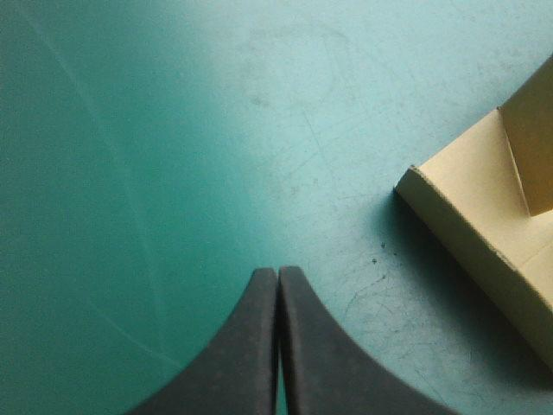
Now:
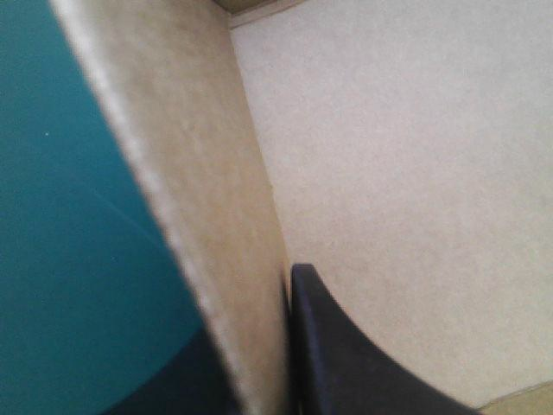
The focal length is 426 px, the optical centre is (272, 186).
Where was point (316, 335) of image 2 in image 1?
on the gripper
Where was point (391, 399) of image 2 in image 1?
on the gripper
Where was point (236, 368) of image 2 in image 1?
on the gripper
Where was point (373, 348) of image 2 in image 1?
on the gripper
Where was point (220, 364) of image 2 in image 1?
on the gripper
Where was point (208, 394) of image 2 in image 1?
on the gripper
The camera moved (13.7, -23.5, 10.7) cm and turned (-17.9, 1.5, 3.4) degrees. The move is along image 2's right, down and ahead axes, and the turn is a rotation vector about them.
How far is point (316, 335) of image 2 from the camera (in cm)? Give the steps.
Match in image 1: it moves with the camera, so can't triangulate
Depth by eye ≈ 8.1 cm
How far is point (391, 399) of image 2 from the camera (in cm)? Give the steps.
Match in image 1: it moves with the camera, so can't triangulate
Depth by eye ≈ 6.0 cm
